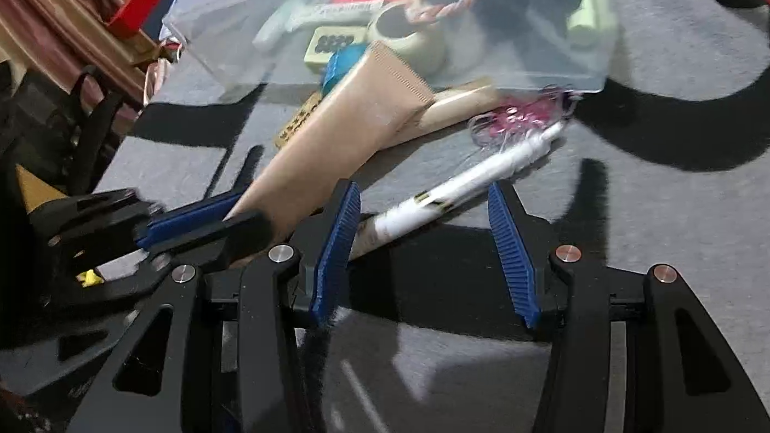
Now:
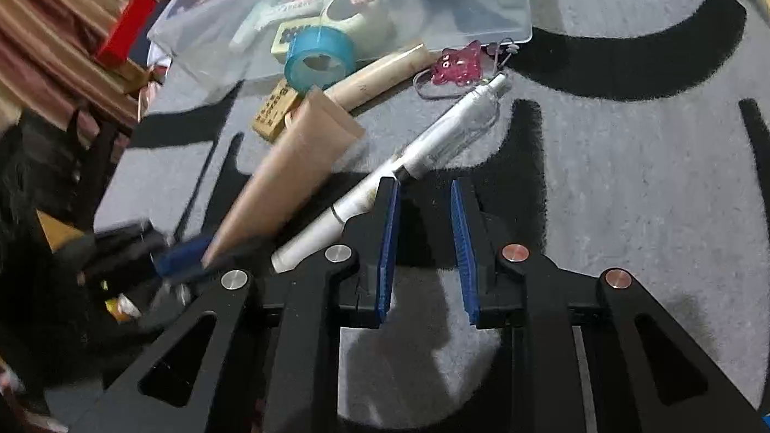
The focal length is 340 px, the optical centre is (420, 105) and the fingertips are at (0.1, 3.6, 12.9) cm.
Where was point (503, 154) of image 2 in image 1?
[569, 220]
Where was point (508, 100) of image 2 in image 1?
[576, 158]
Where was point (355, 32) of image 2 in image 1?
[409, 54]
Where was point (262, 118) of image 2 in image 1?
[287, 136]
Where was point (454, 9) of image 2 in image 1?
[516, 41]
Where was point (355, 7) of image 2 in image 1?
[412, 26]
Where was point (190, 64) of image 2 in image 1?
[207, 57]
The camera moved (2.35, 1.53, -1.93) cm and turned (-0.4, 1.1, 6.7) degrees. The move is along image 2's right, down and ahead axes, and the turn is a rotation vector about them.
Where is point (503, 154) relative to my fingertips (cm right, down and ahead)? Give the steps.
Match in image 1: (569, 220)
Lens distortion: too large to triangulate
Estimated depth ≈ 13.4 cm
Right of the camera = (x - centre x) · depth / focal length = (503 - 420) · 13.4 / 340 = 3.3 cm
Down from the camera = (y - centre y) · depth / focal length = (154 - 105) · 13.4 / 340 = 1.9 cm
From the fingertips = (right, down, depth) - fingertips = (3.3, 1.9, 13.4) - (0.1, 3.6, 12.9) = (3.2, -1.7, 0.5) cm
Between the fingers? maybe
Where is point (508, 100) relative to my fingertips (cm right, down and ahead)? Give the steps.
Match in image 1: (576, 158)
Lens distortion: too large to triangulate
Estimated depth ≈ 14.8 cm
Right of the camera = (x - centre x) · depth / focal length = (508 - 420) · 14.8 / 340 = 3.8 cm
Down from the camera = (y - centre y) · depth / focal length = (100 - 105) · 14.8 / 340 = -0.2 cm
From the fingertips = (right, down, depth) - fingertips = (3.8, -0.2, 14.8) - (0.1, 3.6, 12.9) = (3.7, -3.8, 1.9) cm
Between the fingers? no
